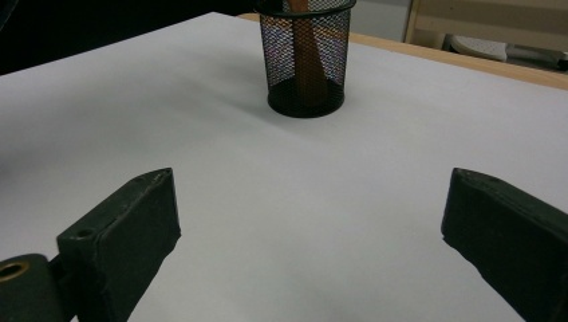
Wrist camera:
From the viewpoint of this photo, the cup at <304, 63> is 10in away.
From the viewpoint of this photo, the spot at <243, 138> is 11in away.
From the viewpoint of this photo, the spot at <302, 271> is 7in away.
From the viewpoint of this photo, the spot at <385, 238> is 7in away.
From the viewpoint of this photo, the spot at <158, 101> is 13in away.
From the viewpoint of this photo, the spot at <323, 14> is 9in away.
